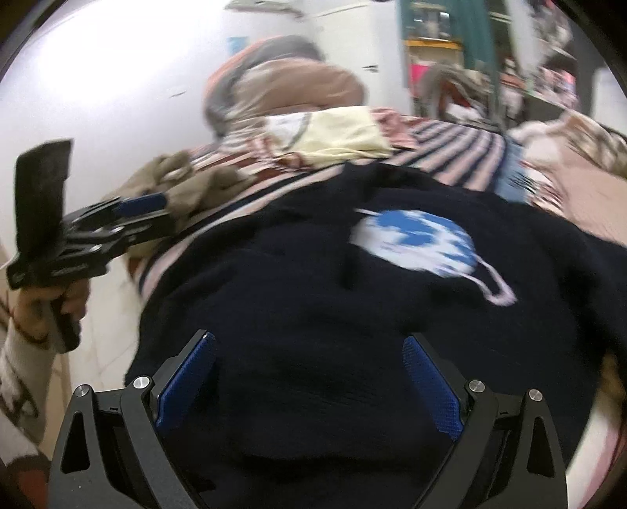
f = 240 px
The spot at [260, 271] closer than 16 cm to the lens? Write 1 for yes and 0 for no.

0

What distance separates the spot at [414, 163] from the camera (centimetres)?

roughly 48 cm

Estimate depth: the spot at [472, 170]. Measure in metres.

roughly 0.43 m

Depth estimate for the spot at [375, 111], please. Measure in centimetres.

roughly 59 cm

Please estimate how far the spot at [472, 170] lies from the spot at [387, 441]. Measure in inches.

roughly 23 in

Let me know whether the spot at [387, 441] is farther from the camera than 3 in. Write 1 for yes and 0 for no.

1

